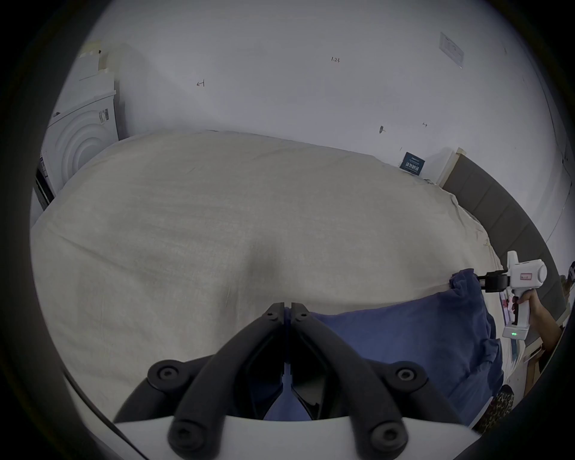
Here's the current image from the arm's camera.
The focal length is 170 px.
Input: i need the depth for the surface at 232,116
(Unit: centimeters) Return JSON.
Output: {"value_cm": 72}
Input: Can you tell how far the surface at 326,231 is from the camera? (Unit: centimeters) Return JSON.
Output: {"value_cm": 31}
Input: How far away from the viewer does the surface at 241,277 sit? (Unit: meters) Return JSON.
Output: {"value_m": 0.22}
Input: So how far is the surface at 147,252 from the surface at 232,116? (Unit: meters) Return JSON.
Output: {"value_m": 0.81}
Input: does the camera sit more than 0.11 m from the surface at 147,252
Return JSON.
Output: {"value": true}
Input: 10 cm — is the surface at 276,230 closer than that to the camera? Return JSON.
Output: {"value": false}
